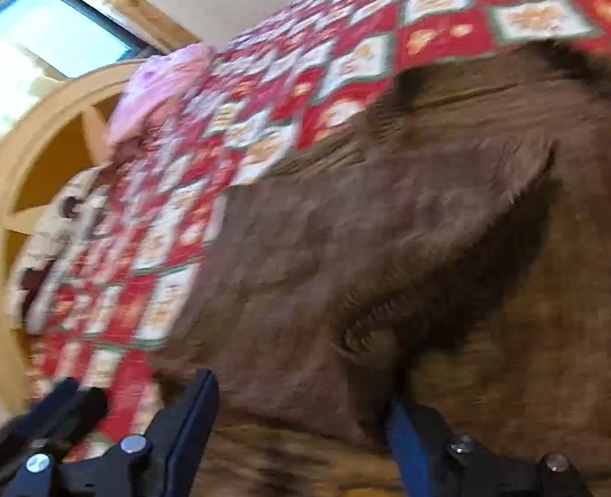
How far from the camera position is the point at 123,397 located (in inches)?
10.38

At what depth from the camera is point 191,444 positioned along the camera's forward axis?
0.078 metres

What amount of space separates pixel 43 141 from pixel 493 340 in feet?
5.256

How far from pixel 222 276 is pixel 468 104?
190 millimetres

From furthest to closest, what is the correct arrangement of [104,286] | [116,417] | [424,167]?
[104,286], [116,417], [424,167]

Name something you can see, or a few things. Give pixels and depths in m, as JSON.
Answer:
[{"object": "sweater", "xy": [555, 272], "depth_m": 0.101}]

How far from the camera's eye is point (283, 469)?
0.414 ft

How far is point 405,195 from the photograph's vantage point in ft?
0.531

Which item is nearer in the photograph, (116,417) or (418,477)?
(418,477)

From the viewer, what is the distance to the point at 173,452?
0.069 metres

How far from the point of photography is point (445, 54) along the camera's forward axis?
23.0cm

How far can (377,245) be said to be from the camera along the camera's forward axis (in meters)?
0.153

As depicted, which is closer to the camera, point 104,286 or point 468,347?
point 468,347

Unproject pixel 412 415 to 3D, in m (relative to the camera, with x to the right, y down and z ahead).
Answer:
(0.031, 0.047, 0.086)

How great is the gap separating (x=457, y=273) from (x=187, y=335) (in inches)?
6.32

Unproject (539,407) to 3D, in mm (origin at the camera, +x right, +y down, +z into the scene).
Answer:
(75, 47, 81)

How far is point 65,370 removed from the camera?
0.420 m

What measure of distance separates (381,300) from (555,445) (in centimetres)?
8.2
